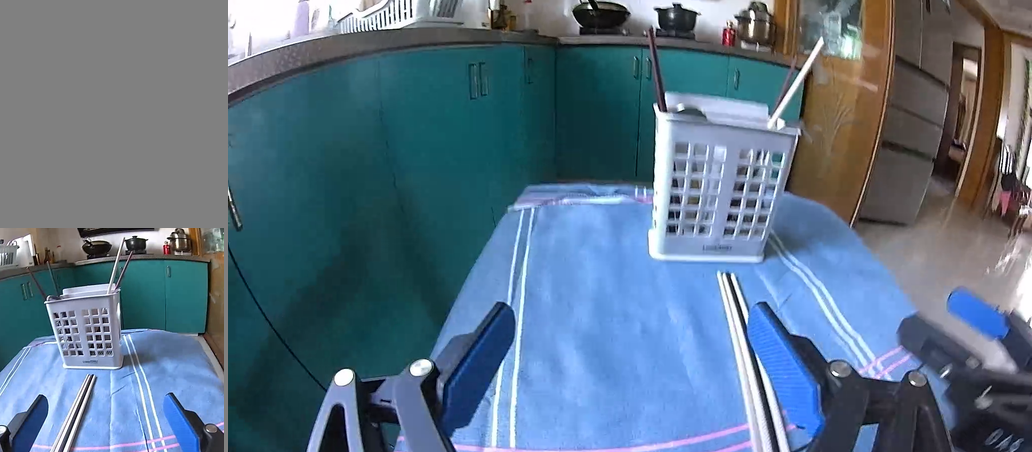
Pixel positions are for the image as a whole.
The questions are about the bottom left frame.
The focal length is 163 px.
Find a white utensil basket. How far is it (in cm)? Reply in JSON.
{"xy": [88, 331], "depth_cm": 31.3}
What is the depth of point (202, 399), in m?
0.233
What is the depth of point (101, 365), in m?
0.347
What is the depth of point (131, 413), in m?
0.239
